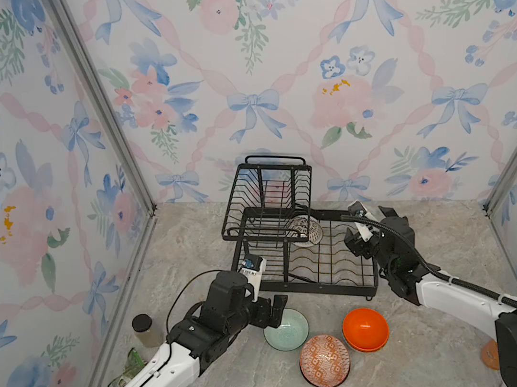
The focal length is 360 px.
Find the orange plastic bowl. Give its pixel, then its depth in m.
(366, 330), 0.895 m
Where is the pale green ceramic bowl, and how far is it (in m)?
(293, 333), 0.923 m
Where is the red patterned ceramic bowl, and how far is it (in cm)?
(324, 360), 86.7 cm
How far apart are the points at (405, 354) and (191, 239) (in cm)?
71.7
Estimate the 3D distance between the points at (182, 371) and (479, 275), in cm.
89.2
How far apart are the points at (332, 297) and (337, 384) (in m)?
0.261
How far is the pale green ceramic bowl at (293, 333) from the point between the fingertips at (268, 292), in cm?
16.6
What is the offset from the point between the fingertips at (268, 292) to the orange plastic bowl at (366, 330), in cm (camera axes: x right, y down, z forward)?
23.9, 10.7, 7.2
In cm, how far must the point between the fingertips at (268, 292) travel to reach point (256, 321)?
10.6
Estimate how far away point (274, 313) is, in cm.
73.4
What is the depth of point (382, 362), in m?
0.892
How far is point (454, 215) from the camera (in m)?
1.212
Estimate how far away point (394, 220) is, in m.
0.721
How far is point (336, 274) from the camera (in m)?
1.039
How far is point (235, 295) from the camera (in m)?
0.611
